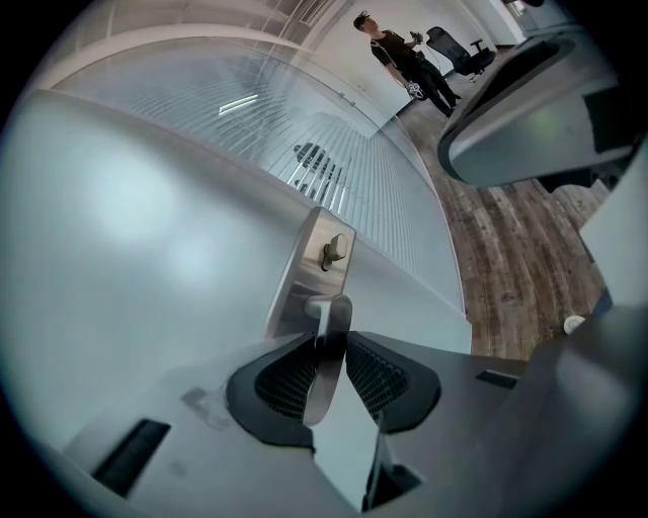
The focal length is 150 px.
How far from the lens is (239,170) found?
213mm

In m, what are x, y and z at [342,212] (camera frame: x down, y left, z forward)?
(-0.102, -0.036, 0.339)

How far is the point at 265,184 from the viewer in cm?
23.3

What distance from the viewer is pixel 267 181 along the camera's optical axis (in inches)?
9.26

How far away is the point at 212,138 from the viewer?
0.205 m

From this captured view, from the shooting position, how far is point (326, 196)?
32.6 centimetres

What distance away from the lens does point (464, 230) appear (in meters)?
0.875

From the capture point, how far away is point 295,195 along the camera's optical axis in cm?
25.6

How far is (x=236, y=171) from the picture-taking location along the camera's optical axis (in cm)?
21.0
